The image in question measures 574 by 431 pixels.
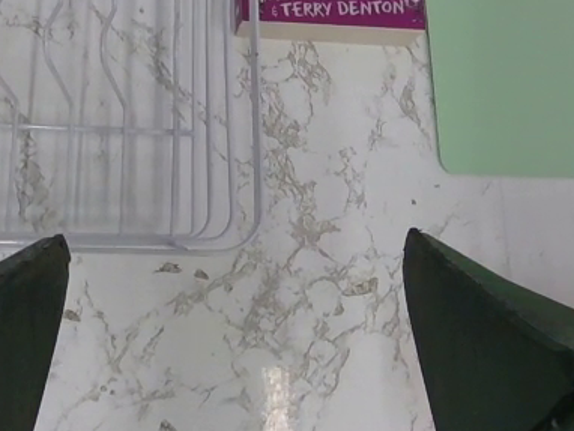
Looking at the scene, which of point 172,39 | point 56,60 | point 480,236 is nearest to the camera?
point 56,60

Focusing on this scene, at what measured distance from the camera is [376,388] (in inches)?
15.27

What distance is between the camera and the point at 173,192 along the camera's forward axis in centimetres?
36.2

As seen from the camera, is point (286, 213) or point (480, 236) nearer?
point (286, 213)

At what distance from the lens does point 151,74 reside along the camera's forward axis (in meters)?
0.371

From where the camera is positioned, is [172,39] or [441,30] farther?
[441,30]

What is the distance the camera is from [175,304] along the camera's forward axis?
35.6 cm

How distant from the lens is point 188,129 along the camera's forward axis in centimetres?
37.4

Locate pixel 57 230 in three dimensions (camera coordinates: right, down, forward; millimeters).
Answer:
(-136, 9, 340)

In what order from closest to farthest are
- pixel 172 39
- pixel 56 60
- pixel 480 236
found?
pixel 56 60
pixel 172 39
pixel 480 236

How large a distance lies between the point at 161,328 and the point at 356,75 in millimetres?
217

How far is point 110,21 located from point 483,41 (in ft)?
0.910

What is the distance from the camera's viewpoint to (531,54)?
1.524 feet

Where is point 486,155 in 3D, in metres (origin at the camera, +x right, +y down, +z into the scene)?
(0.144, -0.044, 0.438)

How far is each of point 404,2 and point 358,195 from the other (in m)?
0.138

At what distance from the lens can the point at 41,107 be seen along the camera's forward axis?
0.347 meters

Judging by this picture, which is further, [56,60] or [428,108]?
[428,108]

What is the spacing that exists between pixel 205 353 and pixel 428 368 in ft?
0.797

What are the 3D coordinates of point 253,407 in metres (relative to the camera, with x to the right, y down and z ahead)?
(-0.021, 0.115, 0.362)

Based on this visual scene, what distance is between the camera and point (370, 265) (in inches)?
15.69

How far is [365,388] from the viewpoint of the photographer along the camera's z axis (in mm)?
386

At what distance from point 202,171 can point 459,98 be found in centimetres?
20.1

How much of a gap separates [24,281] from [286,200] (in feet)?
0.906
